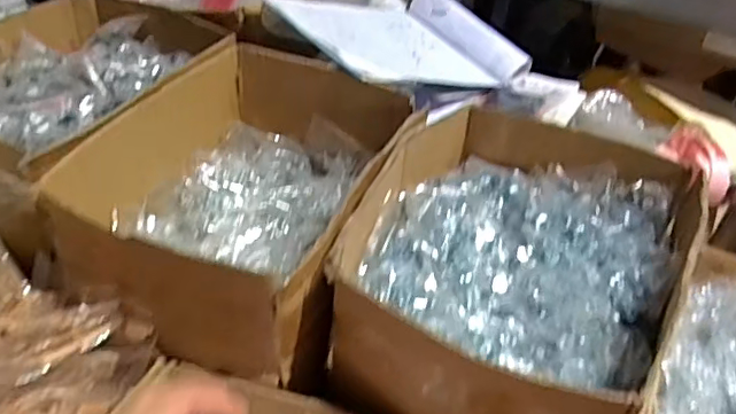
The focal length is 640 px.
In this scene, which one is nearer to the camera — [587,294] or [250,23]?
[587,294]

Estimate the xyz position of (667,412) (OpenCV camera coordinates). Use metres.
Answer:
(0.262, 0.180, 0.564)

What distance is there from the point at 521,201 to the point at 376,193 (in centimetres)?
19.2

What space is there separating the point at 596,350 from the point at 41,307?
1.586ft

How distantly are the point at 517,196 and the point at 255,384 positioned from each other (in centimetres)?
33.6

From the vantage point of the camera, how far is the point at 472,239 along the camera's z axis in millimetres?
637

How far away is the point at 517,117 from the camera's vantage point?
677 millimetres

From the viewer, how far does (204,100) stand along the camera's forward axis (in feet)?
2.372

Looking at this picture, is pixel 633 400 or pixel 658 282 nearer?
pixel 633 400

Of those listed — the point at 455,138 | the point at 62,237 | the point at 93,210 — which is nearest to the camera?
the point at 62,237

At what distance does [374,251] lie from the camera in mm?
581

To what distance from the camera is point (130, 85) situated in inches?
28.72

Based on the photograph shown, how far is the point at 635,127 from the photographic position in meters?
0.946

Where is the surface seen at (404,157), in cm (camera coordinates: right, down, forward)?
(3.6, -4.8, 63.0)

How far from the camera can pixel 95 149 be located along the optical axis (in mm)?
580

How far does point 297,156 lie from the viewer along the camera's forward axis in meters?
0.799

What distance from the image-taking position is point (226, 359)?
54.4cm

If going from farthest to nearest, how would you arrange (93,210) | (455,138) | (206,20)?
(206,20), (455,138), (93,210)

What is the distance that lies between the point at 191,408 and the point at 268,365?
12.4 cm

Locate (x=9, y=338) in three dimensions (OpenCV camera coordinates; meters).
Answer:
(-0.294, 0.108, 0.526)

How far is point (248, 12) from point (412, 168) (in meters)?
0.341

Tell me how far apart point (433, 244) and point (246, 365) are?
20.5 centimetres

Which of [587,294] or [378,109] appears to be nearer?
[587,294]
